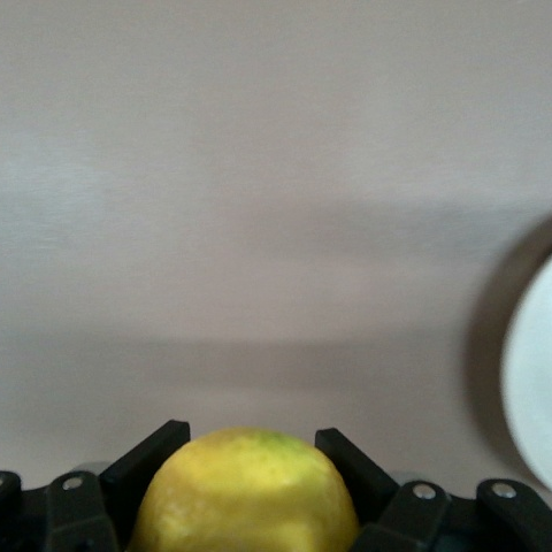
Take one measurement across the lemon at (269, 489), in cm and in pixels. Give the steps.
True size ~ 4.9 cm
Opposite edges: (147, 489), (346, 489)
Size in pixels = 346 - 147 = 199 px
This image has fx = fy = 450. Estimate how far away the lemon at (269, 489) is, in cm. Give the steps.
Distance = focal length * true size / size in pixels = 450 * 4.9 / 199 = 11.1 cm
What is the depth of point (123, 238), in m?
0.248
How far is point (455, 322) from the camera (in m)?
0.268
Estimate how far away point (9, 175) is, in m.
0.239
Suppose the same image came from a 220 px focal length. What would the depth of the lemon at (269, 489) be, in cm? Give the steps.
Distance = focal length * true size / size in pixels = 220 * 4.9 / 199 = 5.4 cm
